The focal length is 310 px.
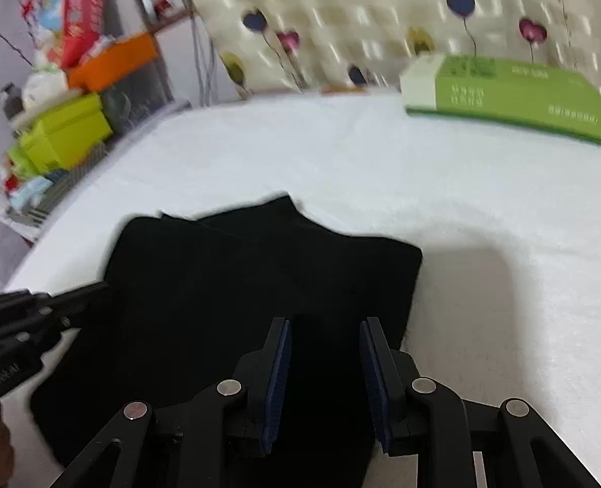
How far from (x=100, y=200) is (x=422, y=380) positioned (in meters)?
0.434

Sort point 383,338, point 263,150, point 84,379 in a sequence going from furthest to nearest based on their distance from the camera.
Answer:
point 263,150, point 84,379, point 383,338

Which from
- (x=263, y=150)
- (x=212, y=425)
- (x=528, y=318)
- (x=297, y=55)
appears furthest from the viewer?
(x=297, y=55)

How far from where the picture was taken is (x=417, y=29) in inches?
14.84

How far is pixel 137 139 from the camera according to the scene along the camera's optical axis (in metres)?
0.596

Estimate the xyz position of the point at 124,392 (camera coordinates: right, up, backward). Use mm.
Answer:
(-104, -85, -146)

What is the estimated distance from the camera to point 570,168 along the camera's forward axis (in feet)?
0.629

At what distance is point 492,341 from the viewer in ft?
0.416

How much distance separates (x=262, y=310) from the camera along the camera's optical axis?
0.164 meters

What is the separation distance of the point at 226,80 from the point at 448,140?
545 millimetres

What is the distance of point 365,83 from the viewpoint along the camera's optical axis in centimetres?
44.2

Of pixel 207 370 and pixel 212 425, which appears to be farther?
pixel 207 370

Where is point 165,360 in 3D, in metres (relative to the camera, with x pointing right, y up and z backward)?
(-0.076, -0.064, -0.155)

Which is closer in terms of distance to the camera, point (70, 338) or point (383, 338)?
point (383, 338)

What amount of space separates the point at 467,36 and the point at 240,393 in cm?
50.6

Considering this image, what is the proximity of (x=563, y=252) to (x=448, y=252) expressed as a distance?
8.0cm

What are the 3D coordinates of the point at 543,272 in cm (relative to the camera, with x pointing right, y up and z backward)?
(14.0, -1.6, -14.2)

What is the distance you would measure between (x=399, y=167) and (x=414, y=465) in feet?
0.704

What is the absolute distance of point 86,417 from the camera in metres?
0.138

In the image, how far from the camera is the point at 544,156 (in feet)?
0.689

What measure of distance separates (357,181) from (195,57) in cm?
59.2

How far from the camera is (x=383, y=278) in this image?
6.23 inches

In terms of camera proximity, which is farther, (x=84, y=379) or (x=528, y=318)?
(x=84, y=379)
